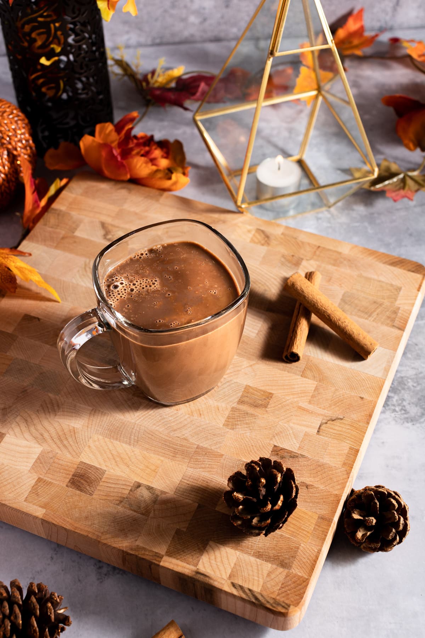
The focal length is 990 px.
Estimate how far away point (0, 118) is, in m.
0.692
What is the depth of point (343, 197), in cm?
73.0
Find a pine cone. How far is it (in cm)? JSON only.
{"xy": [261, 496], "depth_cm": 53.2}
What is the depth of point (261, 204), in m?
0.719
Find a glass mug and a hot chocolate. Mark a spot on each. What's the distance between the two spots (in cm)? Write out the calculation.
Glass mug: pixel (168, 347), depth ≈ 54.7 cm
Hot chocolate: pixel (174, 319), depth ≈ 56.2 cm
Difference in the image plane ≈ 1.6 cm
Depth difference = 56.2 - 54.7 = 1.5 cm
Straight-line distance = √(difference in the image plane² + depth difference²) = √(1.6² + 1.5²) = 2.2 cm
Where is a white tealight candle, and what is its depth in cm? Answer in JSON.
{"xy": [277, 180], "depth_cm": 72.8}
